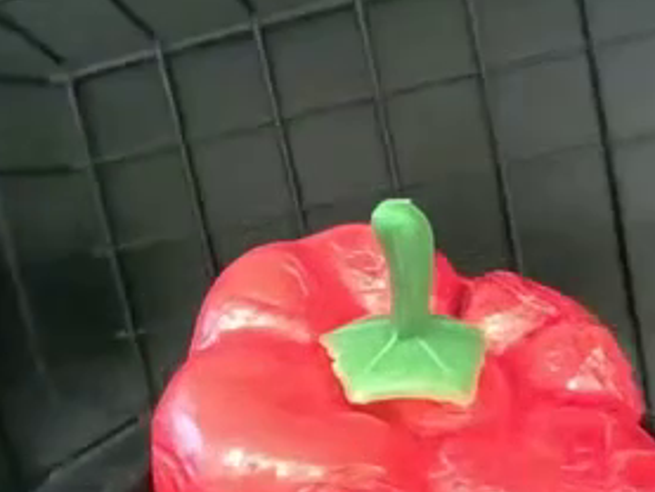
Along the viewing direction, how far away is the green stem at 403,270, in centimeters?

That's 9.6 cm.

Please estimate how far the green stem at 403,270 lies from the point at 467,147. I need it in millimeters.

Somewhere around 123 mm.

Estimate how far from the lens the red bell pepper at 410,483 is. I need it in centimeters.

The red bell pepper at 410,483 sits about 8.3 cm away.

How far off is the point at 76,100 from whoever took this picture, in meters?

Depth: 0.230 m.

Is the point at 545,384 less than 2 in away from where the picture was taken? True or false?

False

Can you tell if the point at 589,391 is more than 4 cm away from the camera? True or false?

True

